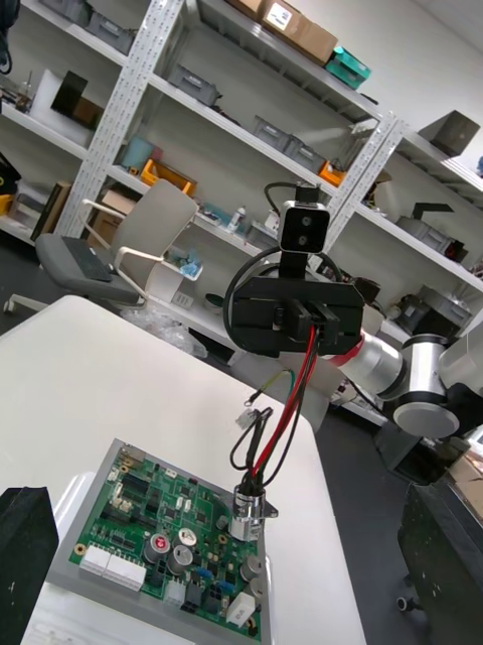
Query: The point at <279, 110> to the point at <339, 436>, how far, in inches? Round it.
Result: approx. 94 inches
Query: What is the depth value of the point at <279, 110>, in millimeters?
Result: approx. 2840 millimeters
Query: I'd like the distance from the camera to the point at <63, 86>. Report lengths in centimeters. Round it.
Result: approx. 257 centimeters
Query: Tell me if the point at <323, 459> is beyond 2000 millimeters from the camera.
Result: yes
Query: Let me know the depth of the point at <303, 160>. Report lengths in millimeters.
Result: approx. 2663 millimeters
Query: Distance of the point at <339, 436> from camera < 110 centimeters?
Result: no
